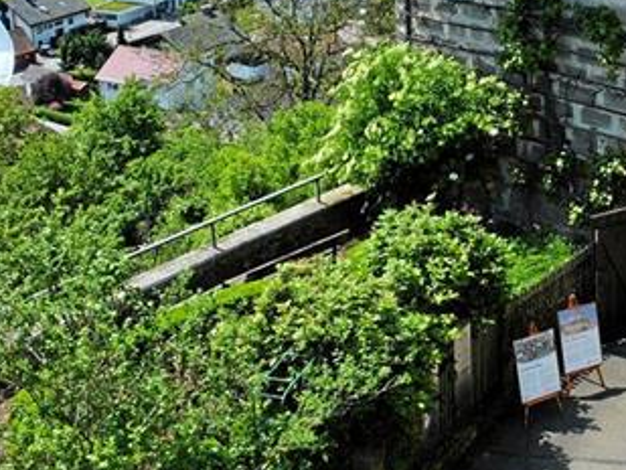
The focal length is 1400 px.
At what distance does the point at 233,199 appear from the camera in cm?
2058

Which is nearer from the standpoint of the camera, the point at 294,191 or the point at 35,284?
the point at 35,284

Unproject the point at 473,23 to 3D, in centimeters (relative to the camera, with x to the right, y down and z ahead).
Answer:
(203, -268, 1748)

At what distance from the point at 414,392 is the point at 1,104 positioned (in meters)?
32.6

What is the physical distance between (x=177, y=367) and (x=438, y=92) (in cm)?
761

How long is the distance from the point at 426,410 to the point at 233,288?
401 cm

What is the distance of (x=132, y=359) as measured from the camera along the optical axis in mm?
9824

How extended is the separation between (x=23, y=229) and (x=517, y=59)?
7168 mm

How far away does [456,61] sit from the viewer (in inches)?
697

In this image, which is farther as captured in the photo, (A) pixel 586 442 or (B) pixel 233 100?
(B) pixel 233 100

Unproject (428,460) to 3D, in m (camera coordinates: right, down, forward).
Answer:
(1.11, 2.16, 13.56)

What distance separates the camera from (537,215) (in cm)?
1809

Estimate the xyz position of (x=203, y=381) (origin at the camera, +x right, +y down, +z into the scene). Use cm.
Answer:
(-78, 105, 1020)

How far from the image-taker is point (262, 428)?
11.0 meters

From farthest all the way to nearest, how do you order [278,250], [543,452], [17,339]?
[278,250]
[543,452]
[17,339]

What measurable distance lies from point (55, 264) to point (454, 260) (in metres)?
4.36

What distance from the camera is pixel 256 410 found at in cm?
1024

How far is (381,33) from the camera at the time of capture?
30886 mm

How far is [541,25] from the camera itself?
16576mm

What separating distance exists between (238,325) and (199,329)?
55cm

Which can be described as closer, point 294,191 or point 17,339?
point 17,339

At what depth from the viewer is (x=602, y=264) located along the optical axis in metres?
15.8

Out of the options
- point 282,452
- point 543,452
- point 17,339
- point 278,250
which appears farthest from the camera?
point 278,250
